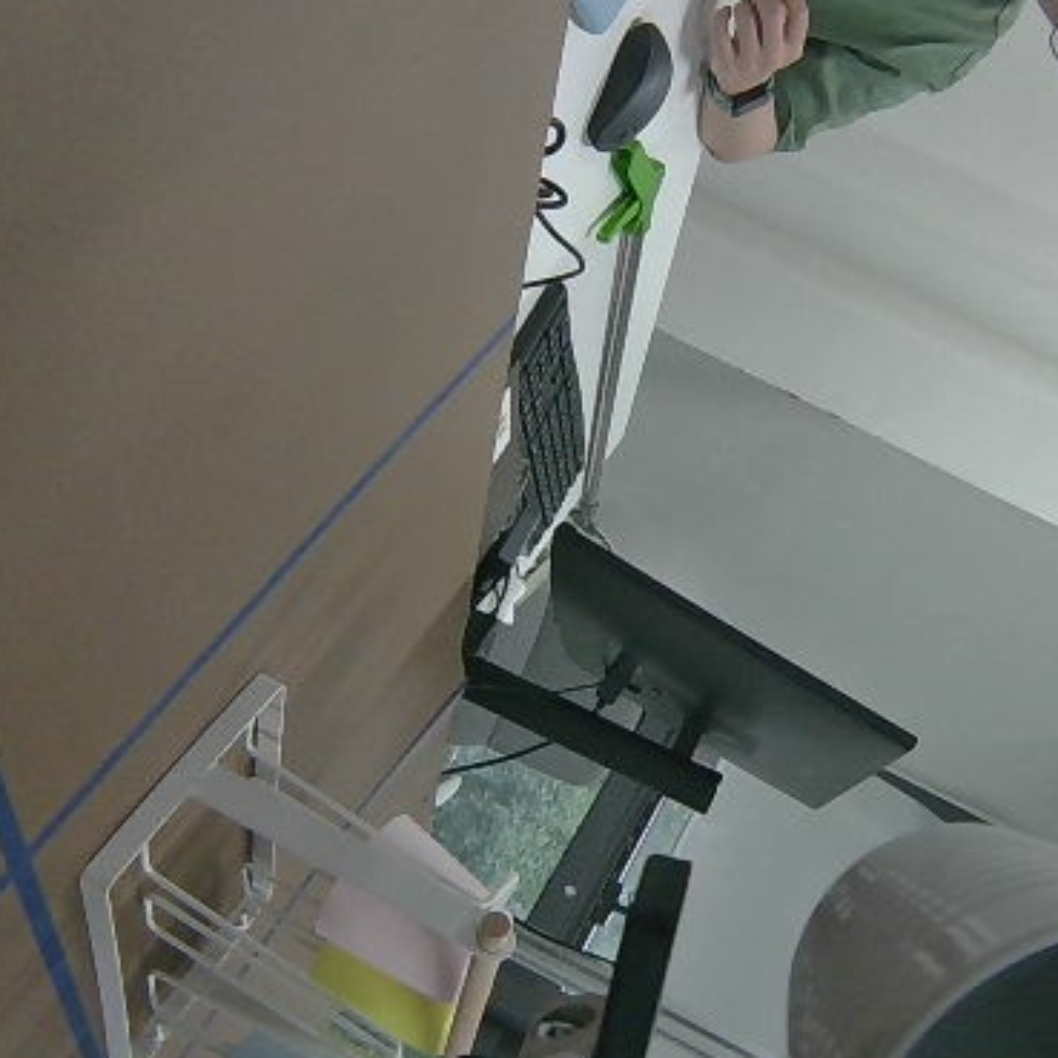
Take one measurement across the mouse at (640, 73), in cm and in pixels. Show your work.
Real size ≈ 10.3 cm
Edge pixels: (609, 151), (659, 28)
Apparent size = √((659 - 609)² + (151 - 28)²) = 133 px
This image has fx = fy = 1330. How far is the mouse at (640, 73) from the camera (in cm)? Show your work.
Depth = focal length × real size / apparent size = 1330 × 10.3 / 133 = 103.0 cm
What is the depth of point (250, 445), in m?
0.534
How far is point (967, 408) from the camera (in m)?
2.499
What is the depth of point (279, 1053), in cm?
62.1
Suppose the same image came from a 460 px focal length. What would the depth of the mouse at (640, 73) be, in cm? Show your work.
Depth = focal length × real size / apparent size = 460 × 10.3 / 133 = 35.6 cm
